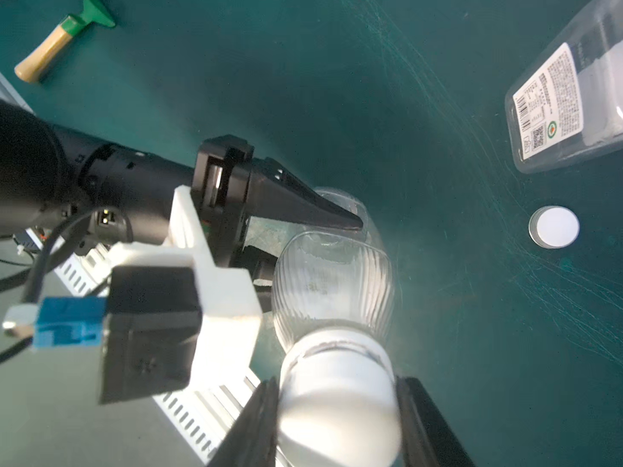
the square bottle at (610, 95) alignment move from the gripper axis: Right: 0.163 m; up: 0.080 m
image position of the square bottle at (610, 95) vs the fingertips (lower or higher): Higher
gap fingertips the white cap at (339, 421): 0.010 m
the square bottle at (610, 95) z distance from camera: 0.173 m
